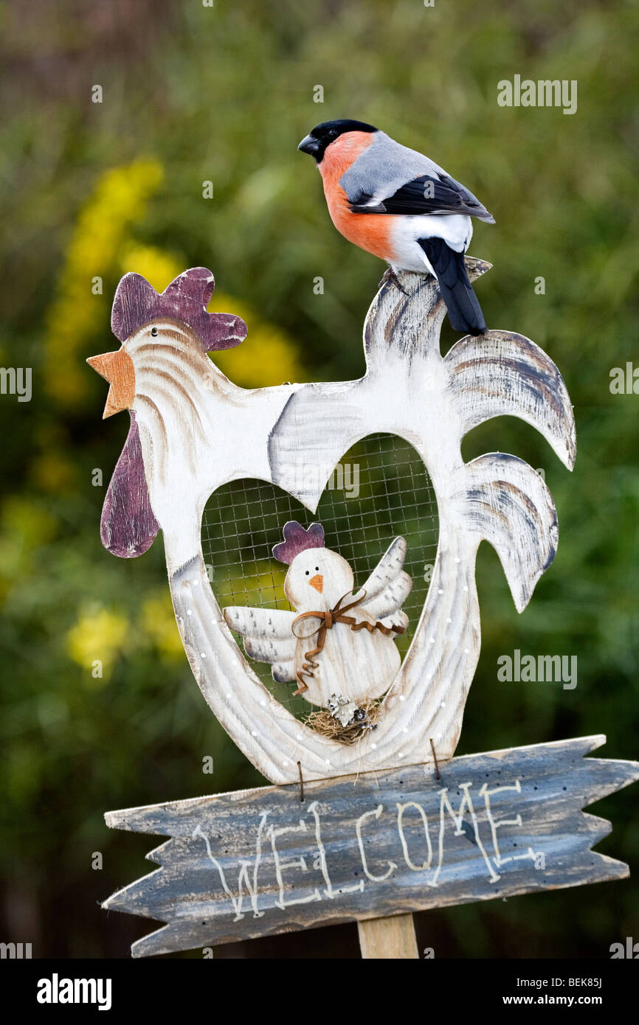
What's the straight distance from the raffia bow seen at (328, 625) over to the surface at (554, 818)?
16.5 cm
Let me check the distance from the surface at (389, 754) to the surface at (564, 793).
10.1 cm
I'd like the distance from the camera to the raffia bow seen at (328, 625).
78.2 cm
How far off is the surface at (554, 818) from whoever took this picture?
78.2 cm
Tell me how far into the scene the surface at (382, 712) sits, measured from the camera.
78.6 cm
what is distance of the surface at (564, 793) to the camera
78.4 cm
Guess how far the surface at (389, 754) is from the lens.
78.3 cm
